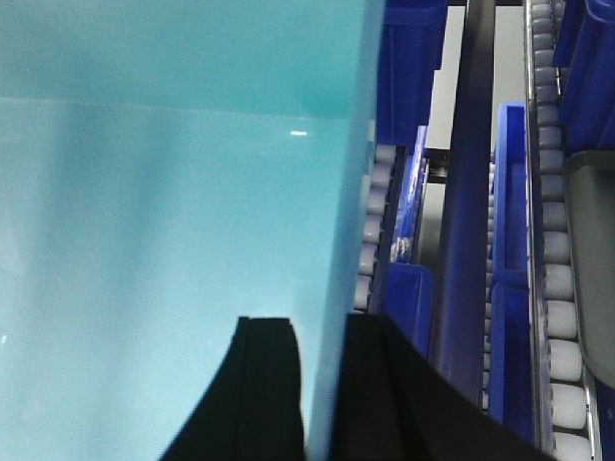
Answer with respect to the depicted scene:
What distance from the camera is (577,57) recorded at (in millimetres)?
428

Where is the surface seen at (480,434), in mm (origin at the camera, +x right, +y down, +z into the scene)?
(25, 29, 72)

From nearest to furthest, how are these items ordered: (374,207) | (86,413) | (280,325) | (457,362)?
(280,325), (86,413), (457,362), (374,207)

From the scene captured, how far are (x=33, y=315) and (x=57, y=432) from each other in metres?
0.049

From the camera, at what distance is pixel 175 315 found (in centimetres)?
20.1

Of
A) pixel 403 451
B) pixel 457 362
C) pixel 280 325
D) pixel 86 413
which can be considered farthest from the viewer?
pixel 457 362

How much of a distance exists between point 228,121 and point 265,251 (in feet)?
0.225

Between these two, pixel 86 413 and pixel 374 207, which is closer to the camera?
pixel 86 413

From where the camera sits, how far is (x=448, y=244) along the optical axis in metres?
0.437

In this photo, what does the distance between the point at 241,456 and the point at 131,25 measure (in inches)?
9.18

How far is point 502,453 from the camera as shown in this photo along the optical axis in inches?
2.64

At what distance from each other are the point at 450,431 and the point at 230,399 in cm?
3.6

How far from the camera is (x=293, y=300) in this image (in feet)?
0.723

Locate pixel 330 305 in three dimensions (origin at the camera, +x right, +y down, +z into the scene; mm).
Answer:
(5, 17, 112)

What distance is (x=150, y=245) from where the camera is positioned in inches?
8.23

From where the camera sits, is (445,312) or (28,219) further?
(445,312)

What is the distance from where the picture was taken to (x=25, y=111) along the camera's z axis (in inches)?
9.37

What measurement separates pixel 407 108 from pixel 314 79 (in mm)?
271

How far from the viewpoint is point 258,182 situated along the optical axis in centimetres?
21.9

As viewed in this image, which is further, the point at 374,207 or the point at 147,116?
the point at 374,207

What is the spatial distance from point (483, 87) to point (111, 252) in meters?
0.463

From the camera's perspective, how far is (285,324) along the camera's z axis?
0.110 meters

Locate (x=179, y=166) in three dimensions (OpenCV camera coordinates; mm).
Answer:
(-57, -29, 222)
